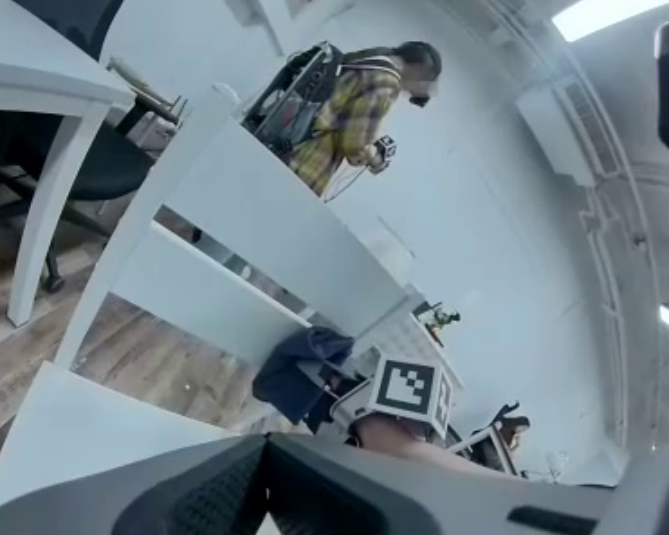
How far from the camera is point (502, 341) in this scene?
10.536ft

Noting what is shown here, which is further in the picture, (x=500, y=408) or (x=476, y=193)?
(x=500, y=408)

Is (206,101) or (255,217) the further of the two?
(255,217)

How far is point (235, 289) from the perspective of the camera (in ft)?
0.97

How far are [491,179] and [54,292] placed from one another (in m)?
3.47

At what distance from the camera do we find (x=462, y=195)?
2.79 m

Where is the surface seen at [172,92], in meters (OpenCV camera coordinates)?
(-1.099, -1.349, 1.632)

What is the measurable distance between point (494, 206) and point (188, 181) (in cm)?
322.8

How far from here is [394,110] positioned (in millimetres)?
2567

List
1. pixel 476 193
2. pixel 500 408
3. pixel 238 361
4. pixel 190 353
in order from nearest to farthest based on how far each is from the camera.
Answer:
pixel 190 353, pixel 238 361, pixel 476 193, pixel 500 408

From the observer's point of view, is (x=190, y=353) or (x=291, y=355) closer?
(x=291, y=355)

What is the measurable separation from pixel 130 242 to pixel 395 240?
5.250 ft

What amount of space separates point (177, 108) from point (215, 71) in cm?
43.0

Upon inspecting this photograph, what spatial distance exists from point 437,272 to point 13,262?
3.28m

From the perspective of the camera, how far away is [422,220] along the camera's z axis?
2840mm

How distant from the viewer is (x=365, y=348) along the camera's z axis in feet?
1.31

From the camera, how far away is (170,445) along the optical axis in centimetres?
31.5

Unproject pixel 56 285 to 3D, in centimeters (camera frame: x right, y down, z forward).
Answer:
(-90.0, 2.6, 60.4)

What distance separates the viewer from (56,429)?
189 millimetres

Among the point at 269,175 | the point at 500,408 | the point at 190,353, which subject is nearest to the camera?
the point at 269,175

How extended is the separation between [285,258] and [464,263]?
3043 millimetres

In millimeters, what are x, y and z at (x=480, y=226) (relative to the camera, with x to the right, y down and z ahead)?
(1542, -455, 2865)

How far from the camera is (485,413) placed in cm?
350.9
